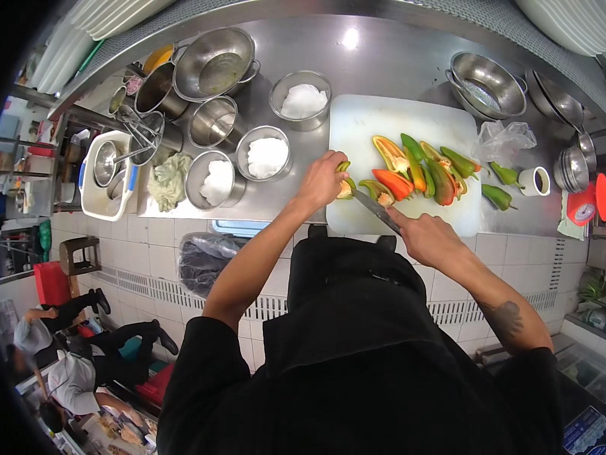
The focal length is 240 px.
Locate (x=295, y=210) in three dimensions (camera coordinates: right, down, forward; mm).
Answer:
(-13, -28, 394)

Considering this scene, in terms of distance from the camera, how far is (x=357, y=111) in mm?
503

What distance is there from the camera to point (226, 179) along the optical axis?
55.8 centimetres

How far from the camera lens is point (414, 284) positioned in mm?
432

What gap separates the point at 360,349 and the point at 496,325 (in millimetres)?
242

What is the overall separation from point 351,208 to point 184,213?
45.3 centimetres

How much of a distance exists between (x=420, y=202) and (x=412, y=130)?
0.179 metres

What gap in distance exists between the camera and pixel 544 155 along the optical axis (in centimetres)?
43.4

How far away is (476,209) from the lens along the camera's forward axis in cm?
46.2

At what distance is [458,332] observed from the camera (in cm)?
127.9

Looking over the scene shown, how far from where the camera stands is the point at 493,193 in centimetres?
44.4

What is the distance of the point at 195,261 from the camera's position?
1031 mm

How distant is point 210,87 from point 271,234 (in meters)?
0.473

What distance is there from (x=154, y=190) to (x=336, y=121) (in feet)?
1.804

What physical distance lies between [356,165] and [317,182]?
150 millimetres

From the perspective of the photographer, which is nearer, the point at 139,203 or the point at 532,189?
the point at 532,189

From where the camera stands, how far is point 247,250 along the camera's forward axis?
0.365 m

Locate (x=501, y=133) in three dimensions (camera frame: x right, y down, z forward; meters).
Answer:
(0.388, -0.198, 0.315)

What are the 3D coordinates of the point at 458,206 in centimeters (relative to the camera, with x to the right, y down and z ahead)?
(36.8, -5.5, 47.2)
